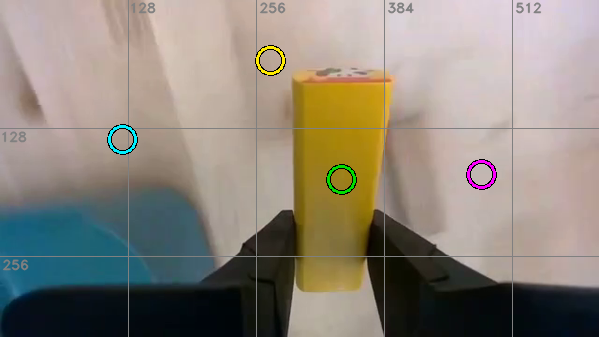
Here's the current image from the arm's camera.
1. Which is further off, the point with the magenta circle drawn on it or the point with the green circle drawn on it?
point with the magenta circle drawn on it
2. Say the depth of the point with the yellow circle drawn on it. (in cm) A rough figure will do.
18
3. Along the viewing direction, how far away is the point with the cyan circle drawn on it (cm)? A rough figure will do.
21
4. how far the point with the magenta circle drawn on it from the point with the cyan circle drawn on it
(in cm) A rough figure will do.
24
